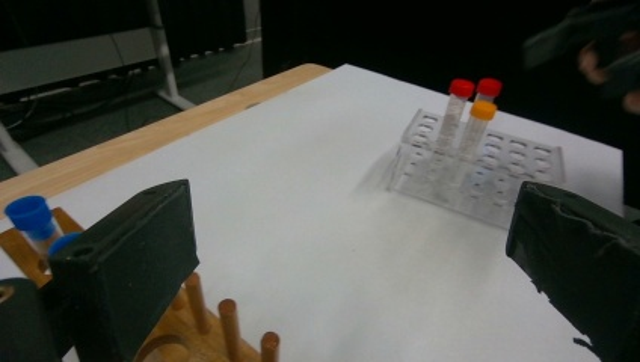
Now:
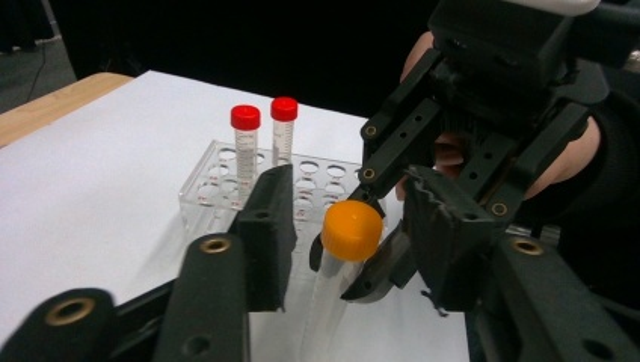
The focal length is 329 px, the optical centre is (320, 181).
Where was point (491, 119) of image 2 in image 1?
out of view
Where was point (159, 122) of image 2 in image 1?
[356, 101]
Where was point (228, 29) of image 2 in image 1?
[396, 40]
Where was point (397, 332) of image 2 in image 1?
hidden
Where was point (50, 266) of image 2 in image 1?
[299, 173]
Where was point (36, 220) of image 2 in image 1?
[288, 147]
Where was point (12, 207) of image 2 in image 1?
[273, 137]
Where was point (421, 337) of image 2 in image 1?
hidden
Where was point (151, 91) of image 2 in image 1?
[348, 79]
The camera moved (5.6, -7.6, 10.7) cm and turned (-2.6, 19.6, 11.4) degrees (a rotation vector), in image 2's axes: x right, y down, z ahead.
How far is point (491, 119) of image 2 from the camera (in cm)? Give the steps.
In image 1: out of view, so can't triangulate
Depth by eye ≈ 13.5 cm
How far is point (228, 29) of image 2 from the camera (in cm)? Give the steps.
In image 1: (396, 40)
Lens distortion: small
Without the rotation = (396, 40) rotated by (2.6, -19.6, -11.4) degrees = (252, 22)
Parallax in x = 252 − 228 = 24 px
Pixels from centre = 252 − 320 = -68 px
Depth = (focal length × move right − pixels from centre × move ahead) / parallax = (329 × 5.6 − (-68) × 10.7) / 24 = (1842.4 − (-727.6)) / 24 = 2570 / 24 = 107.1 cm
